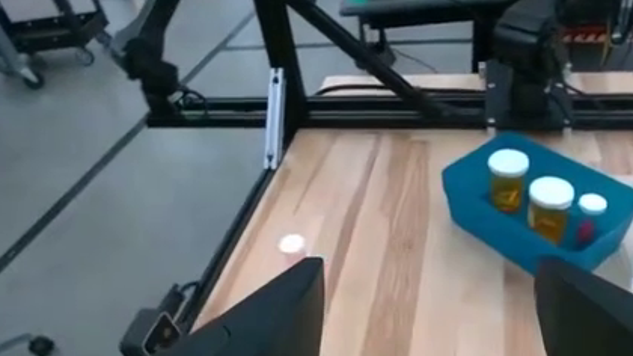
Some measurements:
Is it more than 2m from the camera to pixel (107, 29)?
1. Yes 2. No
-> 1. Yes
what's the real distance pixel (56, 29) to pixel (501, 186)
1. 3.784m 2. 8.126m
-> 1. 3.784m
distance from camera to pixel (571, 328)?
1. 0.078m 2. 0.148m
-> 1. 0.078m
Please tell me the depth of pixel (353, 201) as seen from the camera.
1. 0.647m 2. 0.390m
-> 1. 0.647m
Find which of pixel (501, 186) and pixel (306, 154) lies farther from the camera.
1. pixel (306, 154) 2. pixel (501, 186)
-> 1. pixel (306, 154)
